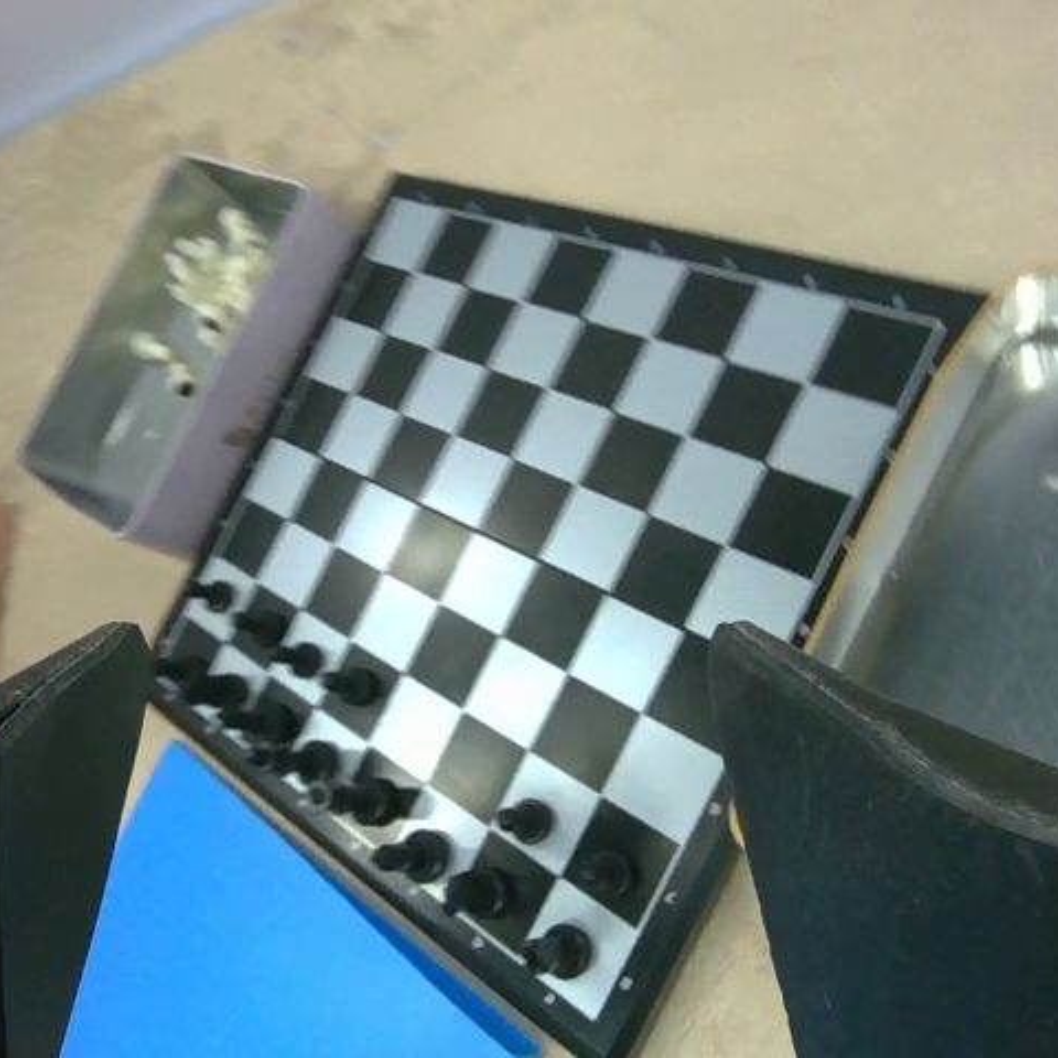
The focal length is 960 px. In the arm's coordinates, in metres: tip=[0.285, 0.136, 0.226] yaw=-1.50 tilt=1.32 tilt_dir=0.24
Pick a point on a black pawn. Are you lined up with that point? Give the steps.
Black pawn: at (525, 821)
Going straight down, the gripper lands at: (765, 784)
Gap right in the picture: about -0.079 m
Gap up in the picture: about -0.007 m
Picture right, in the arm's axes = (cos(yaw), sin(yaw)) = (cos(-1.50), sin(-1.50)) = (0.071, -0.997)
Picture up, in the arm's axes = (-sin(yaw), cos(yaw)) = (0.997, 0.071)
Move = gap right * picture right + gap up * picture up = -0.079 * (0.071, -0.997) + (-0.007) * (0.997, 0.071) = (-0.013, 0.078) m
Goal = tip + move = (0.285, 0.136) + (-0.013, 0.078) = (0.272, 0.214) m
Length of the move = sqrt((-0.013)^2 + 0.078^2) = 0.079 m
Lined up (within 0.02 m)? 0.079 >= 0.02, so no
